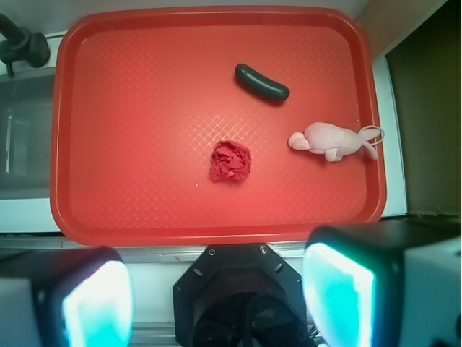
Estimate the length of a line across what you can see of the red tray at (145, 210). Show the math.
True span ~ 41.4 cm
Edge pixels: (52, 129), (379, 122)
Span in pixels = sqrt((379 - 52)**2 + (129 - 122)**2) = 327 px
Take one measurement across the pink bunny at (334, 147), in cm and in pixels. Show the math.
True span ~ 4.2 cm
Edge pixels: (334, 161), (336, 125)
Span in pixels = sqrt((336 - 334)**2 + (161 - 125)**2) = 36 px
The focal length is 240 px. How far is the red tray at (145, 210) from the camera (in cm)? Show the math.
Distance = focal length * true span / span in pixels = 240 * 41.4 / 327 = 30.4 cm
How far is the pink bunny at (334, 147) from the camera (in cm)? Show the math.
Distance = focal length * true span / span in pixels = 240 * 4.2 / 36 = 28.0 cm
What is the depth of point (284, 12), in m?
0.310
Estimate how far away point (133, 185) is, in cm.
29.6
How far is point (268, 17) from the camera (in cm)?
31.3
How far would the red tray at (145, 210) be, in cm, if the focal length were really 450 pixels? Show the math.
Distance = focal length * true span / span in pixels = 450 * 41.4 / 327 = 57.0 cm
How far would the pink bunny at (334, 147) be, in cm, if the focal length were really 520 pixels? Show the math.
Distance = focal length * true span / span in pixels = 520 * 4.2 / 36 = 60.7 cm
